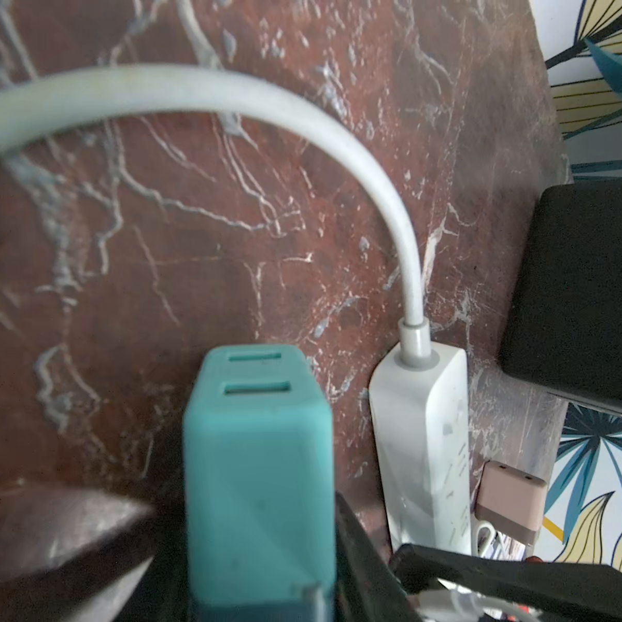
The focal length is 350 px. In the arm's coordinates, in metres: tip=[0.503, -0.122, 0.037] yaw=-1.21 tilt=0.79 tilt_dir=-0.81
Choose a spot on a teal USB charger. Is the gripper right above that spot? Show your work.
Teal USB charger: at (259, 418)
Where the gripper would land: (232, 481)
Gap right in the image ~ -0.020 m (measured in the arm's xy plane; from this camera angle, the point appears right of the landing spot)
Gap up in the image ~ 0.040 m
Image right, in the arm's axes = (cos(yaw), sin(yaw)) = (cos(-1.21), sin(-1.21)) = (0.353, -0.936)
Image up, in the arm's axes = (-sin(yaw), cos(yaw)) = (0.936, 0.353)
Move = gap right * image right + gap up * image up = -0.020 * (0.353, -0.936) + 0.040 * (0.936, 0.353) = (0.030, 0.033) m
Goal = tip + move = (0.503, -0.122) + (0.030, 0.033) = (0.533, -0.089) m
Length of the move = sqrt(0.030**2 + 0.033**2) = 0.045 m
Lined up (within 0.02 m)? 0.045 >= 0.02, so no
